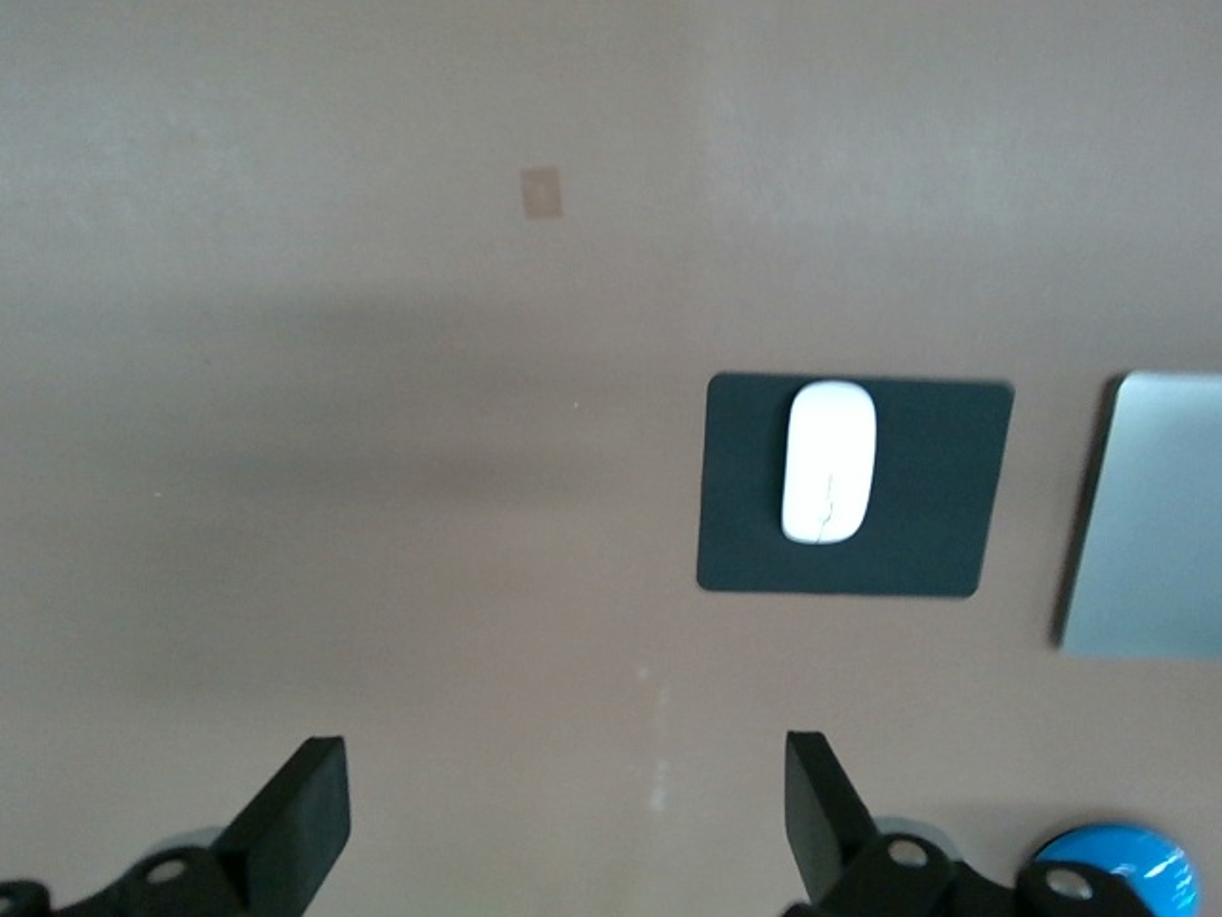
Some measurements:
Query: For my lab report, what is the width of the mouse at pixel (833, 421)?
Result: 6.1 centimetres.
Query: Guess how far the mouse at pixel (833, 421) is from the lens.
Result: 50.2 centimetres.
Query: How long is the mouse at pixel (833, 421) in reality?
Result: 11.6 centimetres.
